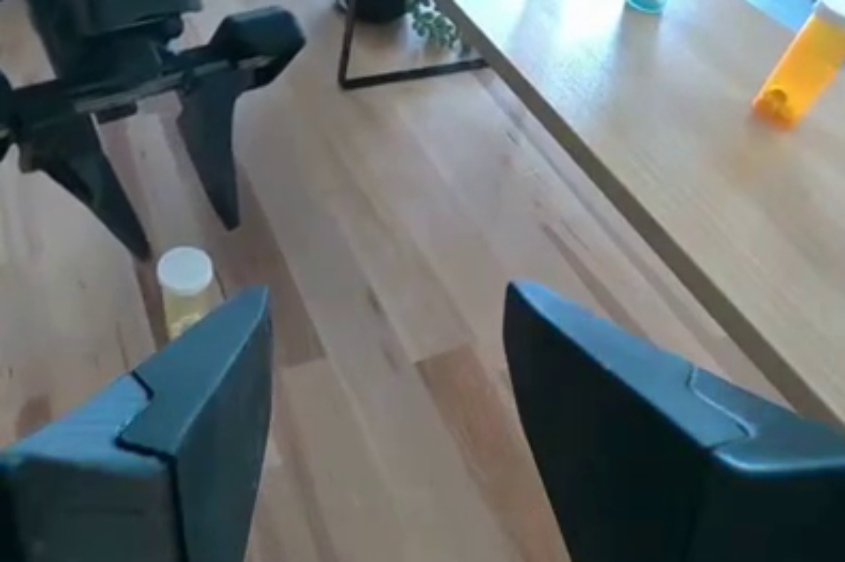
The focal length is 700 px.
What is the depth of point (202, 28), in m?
0.60
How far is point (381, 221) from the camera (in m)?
0.46
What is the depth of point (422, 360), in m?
0.39
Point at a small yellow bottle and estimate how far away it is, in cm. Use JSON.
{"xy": [185, 274], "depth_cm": 34.0}
